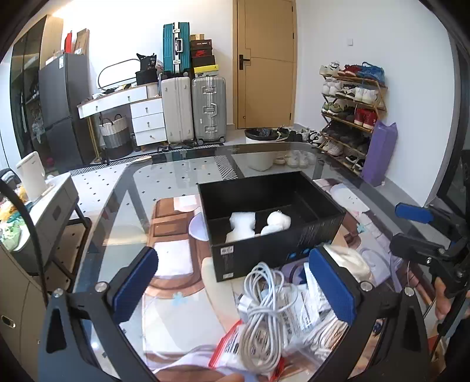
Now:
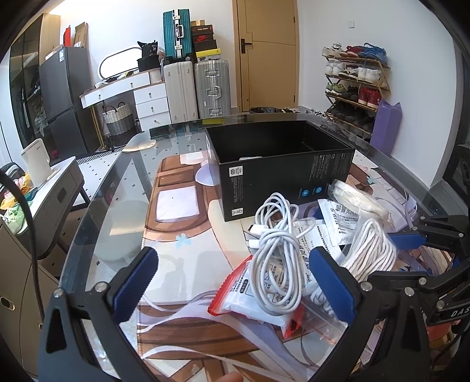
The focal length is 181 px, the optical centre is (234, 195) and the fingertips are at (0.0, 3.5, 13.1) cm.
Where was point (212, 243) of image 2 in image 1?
[206, 303]
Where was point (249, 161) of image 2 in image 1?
[239, 242]
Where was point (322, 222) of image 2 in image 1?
[305, 287]
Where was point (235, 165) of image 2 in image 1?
[226, 246]
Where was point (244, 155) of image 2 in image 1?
[236, 210]
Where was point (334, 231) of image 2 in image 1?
[315, 298]
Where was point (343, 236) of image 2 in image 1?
[323, 303]
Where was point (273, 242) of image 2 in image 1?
[259, 318]
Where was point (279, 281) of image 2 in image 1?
[263, 344]
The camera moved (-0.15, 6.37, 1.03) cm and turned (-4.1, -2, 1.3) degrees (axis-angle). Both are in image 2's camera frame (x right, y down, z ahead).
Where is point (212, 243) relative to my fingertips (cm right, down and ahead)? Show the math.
Same point in image 1: (206, 303)
Lens distortion: too large to triangulate
Depth ≈ 18.1 cm
Right of the camera = (x − centre x) × depth ÷ focal length = (212 − 234) × 18.1 ÷ 181 = -2.2 cm
Down from the camera = (y − centre y) × depth ÷ focal length = (243 − 195) × 18.1 ÷ 181 = 4.8 cm
From the fingertips = (right, down, depth) − fingertips = (-2.2, 4.8, 18.1) − (0.0, 3.5, 13.1) = (-2.2, 1.3, 5.0) cm
Would closing now pinch that exact spot? no
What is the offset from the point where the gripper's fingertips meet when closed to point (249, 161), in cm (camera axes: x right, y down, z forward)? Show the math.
Same point in image 1: (239, 242)
Lens distortion: small
Without the rotation = (239, 242) rotated by (4.1, 2, -1.3) degrees = (246, 228)
Parallax in y = 228 − 161 = 67 px
Pixels from centre = 228 − 195 = 33 px
Depth = (focal length × move down − pixels from centre × move ahead) ÷ parallax = (181 × 6.37 − 33 × 1.03) ÷ 67 = (1152.97 − 33.99) ÷ 67 = 1118.98 ÷ 67 = 16.7 cm
Right of the camera = (x − centre x) × depth ÷ focal length = (249 − 234) × 16.7 ÷ 181 = 1.4 cm
Down from the camera = (y − centre y) × depth ÷ focal length = (161 − 195) × 16.7 ÷ 181 = -3.1 cm
From the fingertips = (right, down, depth) − fingertips = (1.4, -3.1, 16.7) − (0.0, 3.5, 13.1) = (1.4, -6.6, 3.6) cm
Would closing now pinch that exact spot? no
